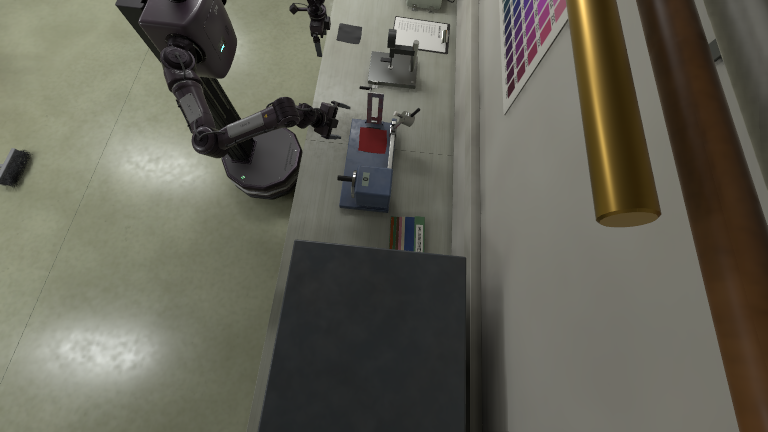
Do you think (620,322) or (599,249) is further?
(599,249)

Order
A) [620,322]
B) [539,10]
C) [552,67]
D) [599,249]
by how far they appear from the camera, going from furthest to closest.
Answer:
[539,10]
[552,67]
[599,249]
[620,322]

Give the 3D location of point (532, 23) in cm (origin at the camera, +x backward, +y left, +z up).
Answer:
(-78.0, -36.9, 47.8)

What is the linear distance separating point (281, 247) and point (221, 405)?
3.213 ft

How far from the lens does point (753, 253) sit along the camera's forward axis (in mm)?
151

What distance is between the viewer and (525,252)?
2.301 ft

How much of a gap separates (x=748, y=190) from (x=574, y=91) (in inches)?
19.64

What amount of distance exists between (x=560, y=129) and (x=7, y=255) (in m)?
3.167

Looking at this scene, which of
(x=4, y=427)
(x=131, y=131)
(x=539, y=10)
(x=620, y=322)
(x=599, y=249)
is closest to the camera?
(x=620, y=322)

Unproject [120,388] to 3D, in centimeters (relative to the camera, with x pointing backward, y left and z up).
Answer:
(-183.6, 154.2, -100.9)

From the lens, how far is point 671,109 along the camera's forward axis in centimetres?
19.4

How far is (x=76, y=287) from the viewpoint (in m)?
2.002

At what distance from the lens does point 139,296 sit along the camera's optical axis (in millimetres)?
2005

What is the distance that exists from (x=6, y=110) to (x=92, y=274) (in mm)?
1571

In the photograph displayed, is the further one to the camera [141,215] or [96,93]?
[96,93]

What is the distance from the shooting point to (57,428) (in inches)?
69.18

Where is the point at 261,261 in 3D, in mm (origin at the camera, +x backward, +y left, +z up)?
(-2118, 827, -307)

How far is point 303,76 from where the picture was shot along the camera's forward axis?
263.5 centimetres

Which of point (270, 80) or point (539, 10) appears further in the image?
point (270, 80)

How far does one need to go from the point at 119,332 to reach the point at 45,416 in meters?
0.528

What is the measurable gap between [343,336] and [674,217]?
622mm

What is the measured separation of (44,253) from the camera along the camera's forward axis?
2059 millimetres

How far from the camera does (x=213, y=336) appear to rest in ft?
6.407
